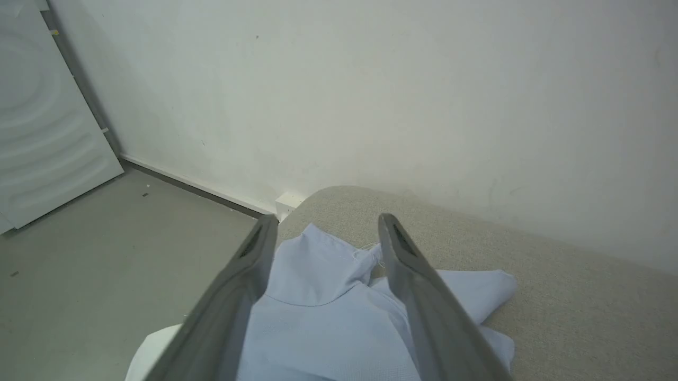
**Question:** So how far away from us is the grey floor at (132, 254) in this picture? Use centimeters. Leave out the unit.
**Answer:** 82

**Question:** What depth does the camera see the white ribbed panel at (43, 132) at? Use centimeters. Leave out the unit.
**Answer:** 86

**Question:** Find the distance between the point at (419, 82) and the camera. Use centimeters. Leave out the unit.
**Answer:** 45

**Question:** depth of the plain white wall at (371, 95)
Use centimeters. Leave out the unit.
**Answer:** 50

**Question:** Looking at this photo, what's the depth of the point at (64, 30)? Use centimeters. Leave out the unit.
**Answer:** 86

